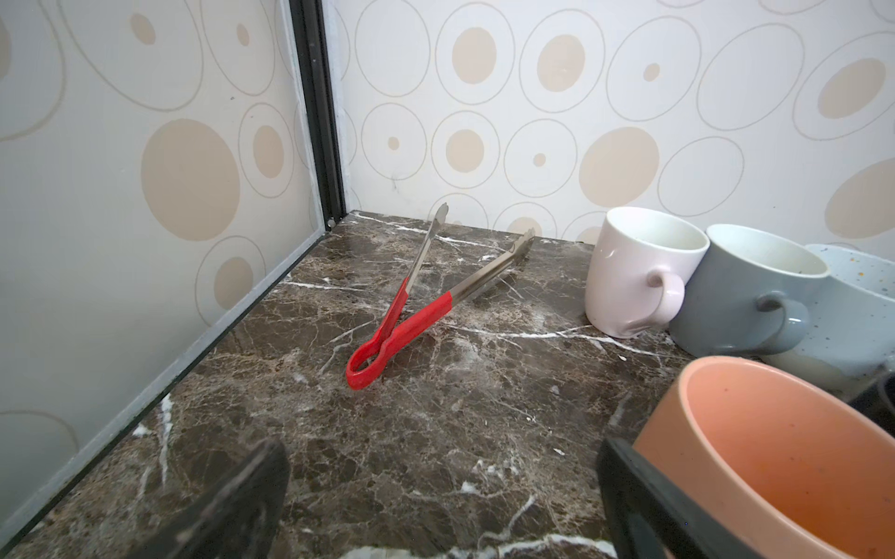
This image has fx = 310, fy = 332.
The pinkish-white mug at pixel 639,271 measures 7.9 centimetres across.
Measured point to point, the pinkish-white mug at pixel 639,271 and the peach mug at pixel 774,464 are 13.4 centimetres apart.
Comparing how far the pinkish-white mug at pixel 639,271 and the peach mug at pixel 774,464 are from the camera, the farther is the pinkish-white mug.
